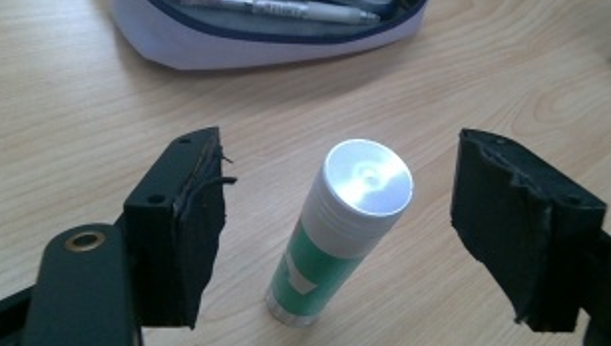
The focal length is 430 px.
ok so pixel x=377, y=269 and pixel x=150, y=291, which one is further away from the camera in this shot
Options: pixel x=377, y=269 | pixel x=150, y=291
pixel x=377, y=269
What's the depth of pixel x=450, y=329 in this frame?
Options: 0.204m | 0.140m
0.204m
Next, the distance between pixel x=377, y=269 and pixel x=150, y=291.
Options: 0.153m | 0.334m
0.153m
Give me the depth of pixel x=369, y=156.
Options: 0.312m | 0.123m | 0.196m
0.123m
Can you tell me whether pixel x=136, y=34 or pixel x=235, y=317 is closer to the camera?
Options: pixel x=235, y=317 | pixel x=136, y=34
pixel x=235, y=317
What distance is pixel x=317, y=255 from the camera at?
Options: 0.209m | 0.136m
0.136m
